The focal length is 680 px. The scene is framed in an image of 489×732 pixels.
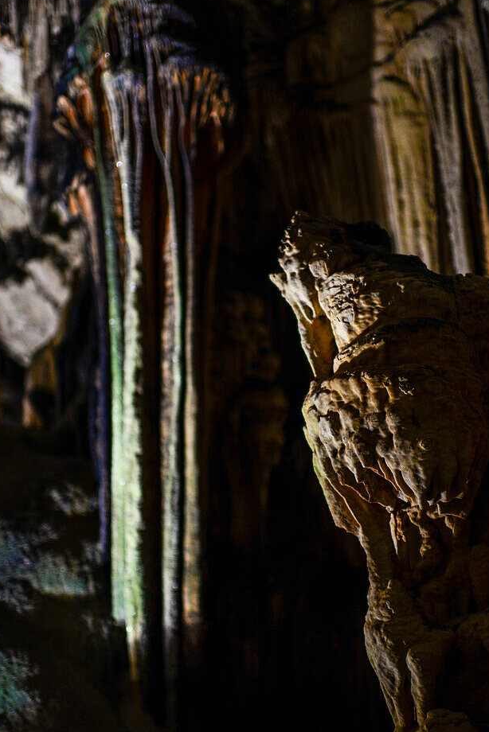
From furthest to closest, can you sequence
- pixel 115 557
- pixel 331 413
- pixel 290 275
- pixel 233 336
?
pixel 233 336, pixel 115 557, pixel 290 275, pixel 331 413

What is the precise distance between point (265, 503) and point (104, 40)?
2.97 metres

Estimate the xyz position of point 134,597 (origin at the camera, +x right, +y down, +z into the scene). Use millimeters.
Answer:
(-608, 1284, 3760)

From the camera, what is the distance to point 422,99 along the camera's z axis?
4652 mm

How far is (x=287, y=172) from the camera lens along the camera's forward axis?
16.9 ft

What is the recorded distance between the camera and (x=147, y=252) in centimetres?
405

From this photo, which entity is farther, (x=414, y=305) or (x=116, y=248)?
(x=116, y=248)

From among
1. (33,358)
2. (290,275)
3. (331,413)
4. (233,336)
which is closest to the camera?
(331,413)

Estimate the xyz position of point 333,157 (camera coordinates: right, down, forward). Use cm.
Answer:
(65, -153, 507)

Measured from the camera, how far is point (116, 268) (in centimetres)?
407

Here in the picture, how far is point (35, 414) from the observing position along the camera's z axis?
7394 millimetres

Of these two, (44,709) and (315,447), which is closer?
(315,447)

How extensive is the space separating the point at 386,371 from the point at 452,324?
40 centimetres

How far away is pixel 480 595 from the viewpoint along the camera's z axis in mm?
1895

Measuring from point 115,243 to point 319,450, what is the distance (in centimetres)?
247

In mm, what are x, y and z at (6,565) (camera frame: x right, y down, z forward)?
(-1424, 1196, 4066)

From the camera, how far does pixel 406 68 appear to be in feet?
15.6

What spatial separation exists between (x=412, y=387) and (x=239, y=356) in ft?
9.78

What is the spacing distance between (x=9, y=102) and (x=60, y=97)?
3107 mm

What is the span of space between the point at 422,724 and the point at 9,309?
8.19 metres

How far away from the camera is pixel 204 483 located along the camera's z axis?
3887 millimetres

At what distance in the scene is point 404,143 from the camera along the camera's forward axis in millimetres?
4663

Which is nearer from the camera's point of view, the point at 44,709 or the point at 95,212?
the point at 44,709
